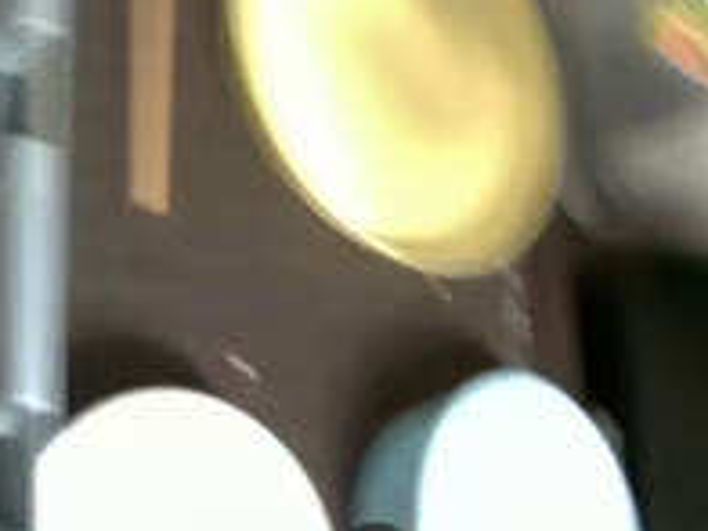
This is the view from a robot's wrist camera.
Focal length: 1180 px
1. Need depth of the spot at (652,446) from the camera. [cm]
59.9
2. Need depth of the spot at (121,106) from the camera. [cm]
41.7
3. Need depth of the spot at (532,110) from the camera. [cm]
56.2
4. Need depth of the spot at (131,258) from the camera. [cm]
41.2
